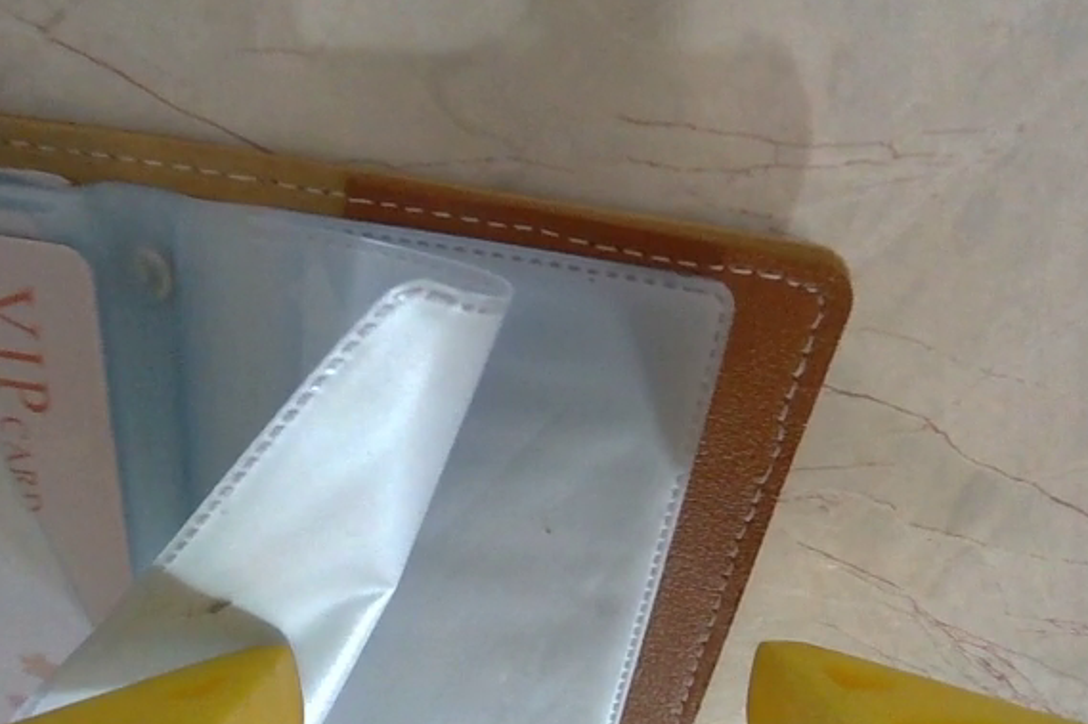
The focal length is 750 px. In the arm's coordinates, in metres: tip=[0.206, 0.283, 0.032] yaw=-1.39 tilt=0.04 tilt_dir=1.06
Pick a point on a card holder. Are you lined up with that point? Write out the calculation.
Card holder: pixel (565, 598)
Where the gripper would land: (525, 601)
Offset right in the image ~ 0.005 m
Offset up in the image ~ 0.000 m
Image right, in the arm's axes = (cos(yaw), sin(yaw)) = (cos(-1.39), sin(-1.39)) = (0.180, -0.984)
Image up, in the arm's axes = (-sin(yaw), cos(yaw)) = (0.984, 0.180)
Move = offset right * image right + offset up * image up = 0.005 * (0.180, -0.984) + 0.000 * (0.984, 0.180) = (0.001, -0.005) m
Target = tip + move = (0.206, 0.283) + (0.001, -0.005) = (0.207, 0.278) m
Distance to move = sqrt(0.001**2 + (-0.005)**2) = 0.005 m
Lined up (within 0.02 m)? 0.005 < 0.02, so yes
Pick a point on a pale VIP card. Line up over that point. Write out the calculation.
Pale VIP card: pixel (8, 302)
Where the gripper would land: (525, 601)
Offset right in the image ~ -0.058 m
Offset up in the image ~ 0.046 m
Image right, in the arm's axes = (cos(yaw), sin(yaw)) = (cos(-1.39), sin(-1.39)) = (0.180, -0.984)
Image up, in the arm's axes = (-sin(yaw), cos(yaw)) = (0.984, 0.180)
Move = offset right * image right + offset up * image up = -0.058 * (0.180, -0.984) + 0.046 * (0.984, 0.180) = (0.035, 0.065) m
Target = tip + move = (0.206, 0.283) + (0.035, 0.065) = (0.241, 0.348) m
Distance to move = sqrt(0.035**2 + 0.065**2) = 0.074 m
Lined up to begin with (within 0.02 m)? 0.074 >= 0.02, so no
